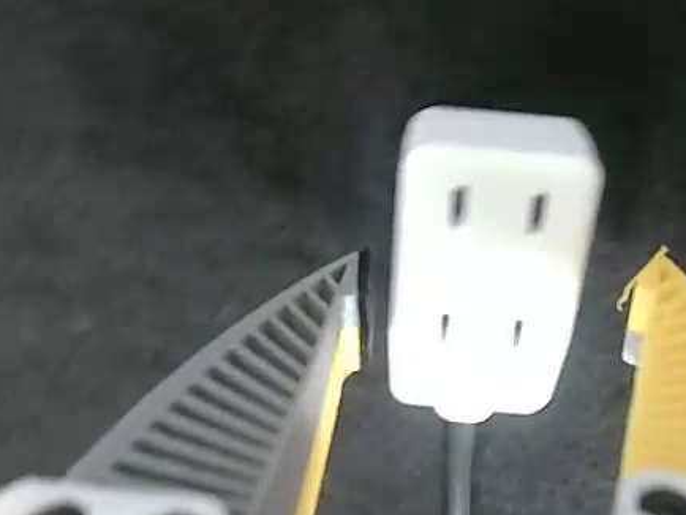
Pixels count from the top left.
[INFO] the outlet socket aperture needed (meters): 0.031
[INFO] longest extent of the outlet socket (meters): 0.057
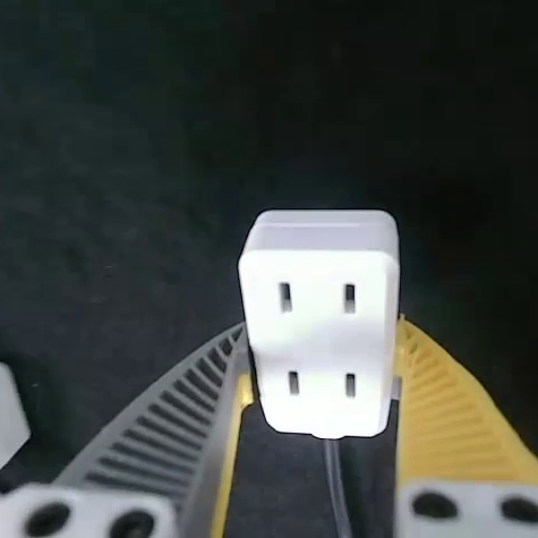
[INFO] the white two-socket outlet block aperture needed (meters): 0.032
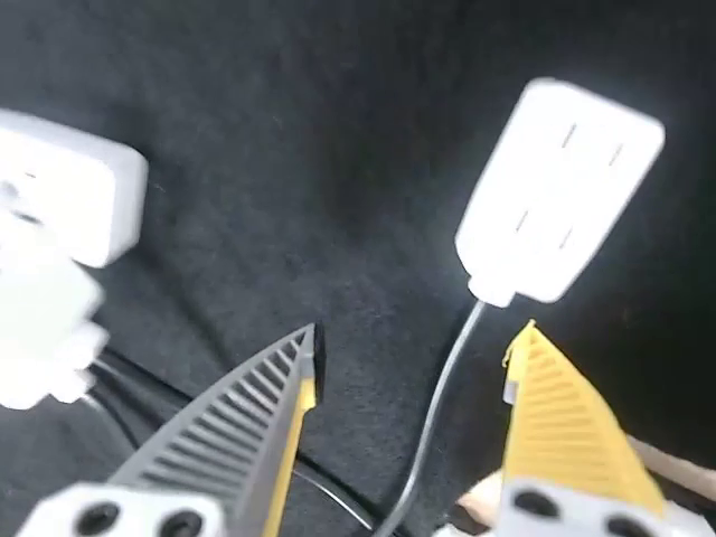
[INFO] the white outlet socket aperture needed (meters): 0.032
